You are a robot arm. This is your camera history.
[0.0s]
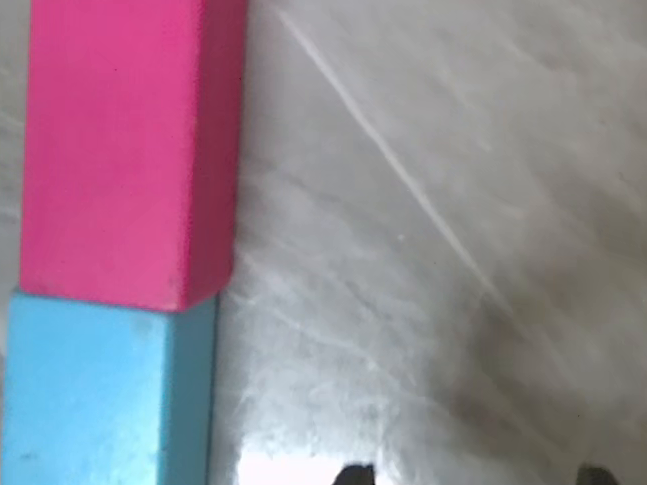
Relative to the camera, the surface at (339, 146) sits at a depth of 115 millimetres.
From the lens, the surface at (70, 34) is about 111 millimetres away.
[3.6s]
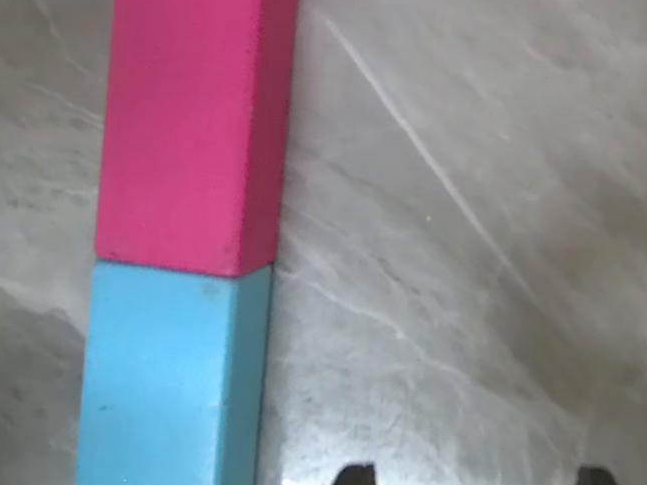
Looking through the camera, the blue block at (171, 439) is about 136 millimetres away.
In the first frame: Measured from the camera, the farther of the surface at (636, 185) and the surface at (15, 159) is the surface at (15, 159).
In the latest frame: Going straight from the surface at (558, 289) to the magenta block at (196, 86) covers 73 millimetres.
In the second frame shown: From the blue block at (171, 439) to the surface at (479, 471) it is 56 millimetres.
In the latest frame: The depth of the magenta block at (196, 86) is 123 millimetres.
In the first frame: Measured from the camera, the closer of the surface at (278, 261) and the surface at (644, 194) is the surface at (644, 194).
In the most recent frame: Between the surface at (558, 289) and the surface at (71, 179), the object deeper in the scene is the surface at (71, 179).
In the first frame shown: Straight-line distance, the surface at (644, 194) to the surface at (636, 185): 2 millimetres.
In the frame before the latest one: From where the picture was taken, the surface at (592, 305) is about 106 millimetres away.
